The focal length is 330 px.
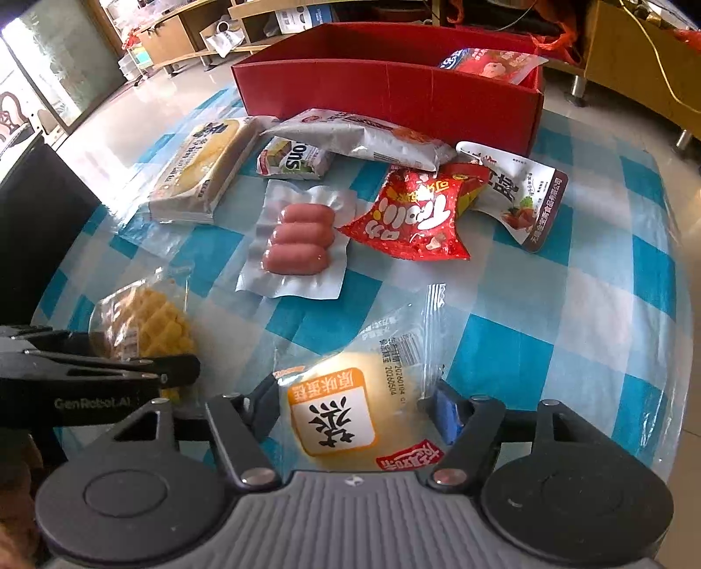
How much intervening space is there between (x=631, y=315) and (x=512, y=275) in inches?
3.62

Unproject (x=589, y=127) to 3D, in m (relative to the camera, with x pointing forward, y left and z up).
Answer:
(0.239, -0.249, 0.187)

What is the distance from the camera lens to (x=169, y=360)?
155 mm

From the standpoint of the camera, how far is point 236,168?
0.850 ft

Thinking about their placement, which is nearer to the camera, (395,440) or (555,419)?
(555,419)

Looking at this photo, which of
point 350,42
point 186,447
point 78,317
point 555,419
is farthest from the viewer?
point 350,42

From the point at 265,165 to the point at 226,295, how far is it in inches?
4.34

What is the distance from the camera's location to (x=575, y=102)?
623mm

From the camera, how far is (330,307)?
0.20 meters

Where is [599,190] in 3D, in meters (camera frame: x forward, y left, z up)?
(0.199, -0.201, 0.094)

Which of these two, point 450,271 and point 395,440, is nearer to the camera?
point 395,440

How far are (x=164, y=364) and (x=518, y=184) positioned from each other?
9.85 inches

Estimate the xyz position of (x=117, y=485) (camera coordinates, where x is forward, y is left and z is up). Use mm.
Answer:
(43, 45, -35)

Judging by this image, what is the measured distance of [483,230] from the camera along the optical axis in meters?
0.20

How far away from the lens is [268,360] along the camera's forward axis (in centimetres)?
18.7

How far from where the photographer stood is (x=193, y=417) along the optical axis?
82 mm

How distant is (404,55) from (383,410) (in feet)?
1.34

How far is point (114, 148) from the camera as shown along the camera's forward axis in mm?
1033

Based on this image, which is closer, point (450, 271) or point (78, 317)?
point (450, 271)

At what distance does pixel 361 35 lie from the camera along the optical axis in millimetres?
314

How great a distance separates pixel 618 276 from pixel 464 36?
0.31 meters

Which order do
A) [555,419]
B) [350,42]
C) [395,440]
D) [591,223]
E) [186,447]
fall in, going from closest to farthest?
[555,419] < [395,440] < [186,447] < [591,223] < [350,42]

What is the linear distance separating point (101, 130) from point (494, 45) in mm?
2002
